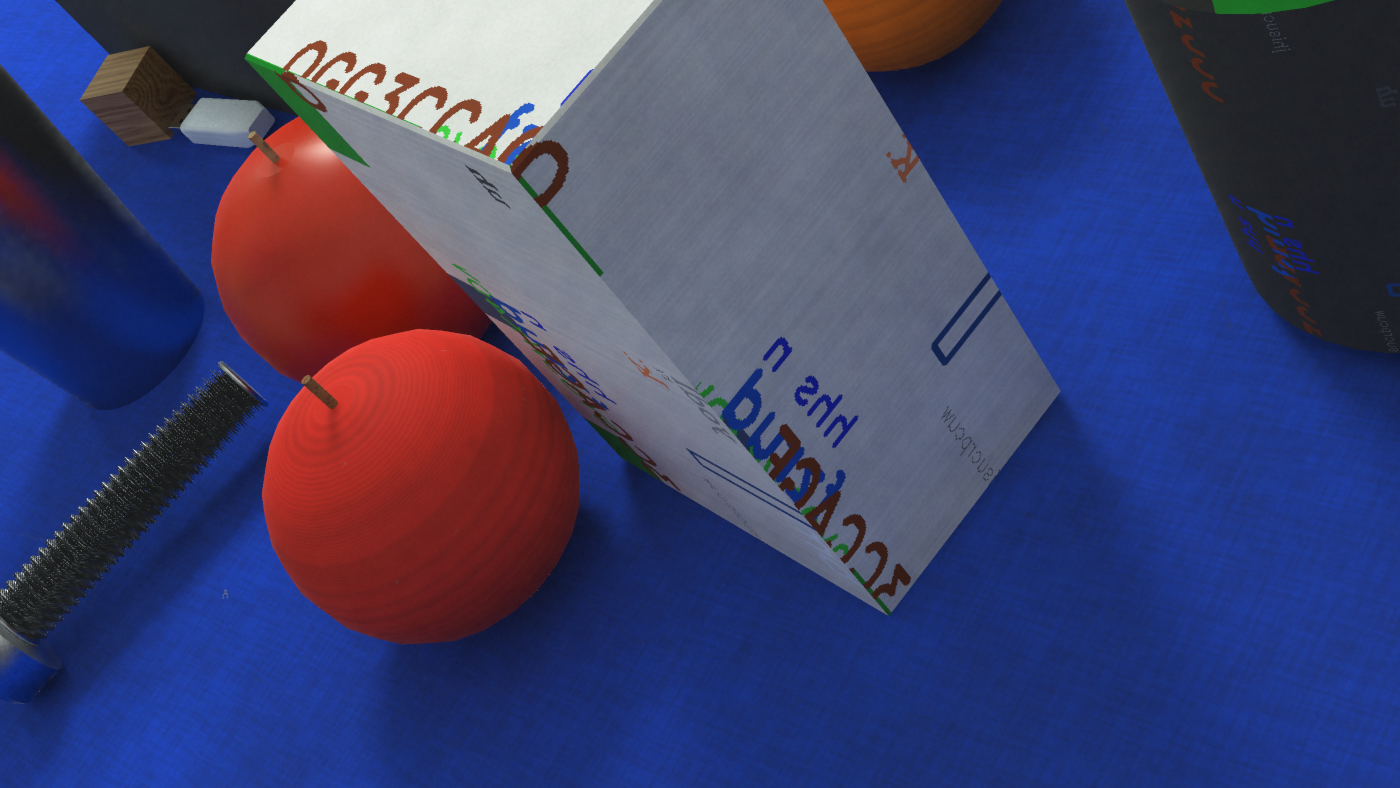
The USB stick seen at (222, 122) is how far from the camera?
65.2 cm
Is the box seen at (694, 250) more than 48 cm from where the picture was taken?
no
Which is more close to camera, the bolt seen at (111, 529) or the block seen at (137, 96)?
the bolt
